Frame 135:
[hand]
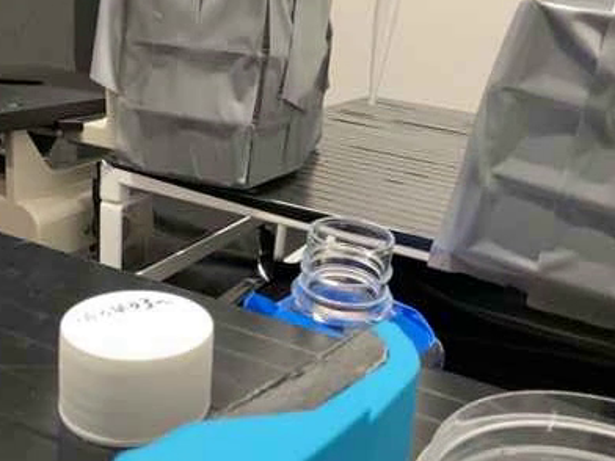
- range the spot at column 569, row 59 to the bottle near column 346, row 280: 12.2 centimeters
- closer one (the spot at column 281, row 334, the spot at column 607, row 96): The spot at column 281, row 334
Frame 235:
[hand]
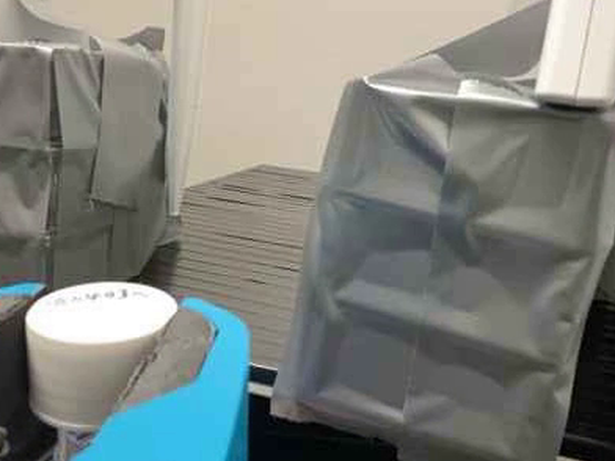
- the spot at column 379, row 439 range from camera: 23.6 centimeters
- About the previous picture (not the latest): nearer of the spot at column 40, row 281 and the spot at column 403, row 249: The spot at column 40, row 281
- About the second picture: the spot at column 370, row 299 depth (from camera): 21.8 centimeters
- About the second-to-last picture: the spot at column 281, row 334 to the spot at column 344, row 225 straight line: 6.0 centimeters
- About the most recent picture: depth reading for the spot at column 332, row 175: 21.4 centimeters
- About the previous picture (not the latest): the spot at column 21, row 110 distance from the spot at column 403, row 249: 23.7 centimeters
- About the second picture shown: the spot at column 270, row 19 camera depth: 99.2 centimeters
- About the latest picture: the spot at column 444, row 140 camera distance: 19.9 centimeters
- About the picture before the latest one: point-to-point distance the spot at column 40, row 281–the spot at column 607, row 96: 22.4 centimeters
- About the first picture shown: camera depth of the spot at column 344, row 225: 26.9 centimeters
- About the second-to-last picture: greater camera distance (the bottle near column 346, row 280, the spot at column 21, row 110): The spot at column 21, row 110
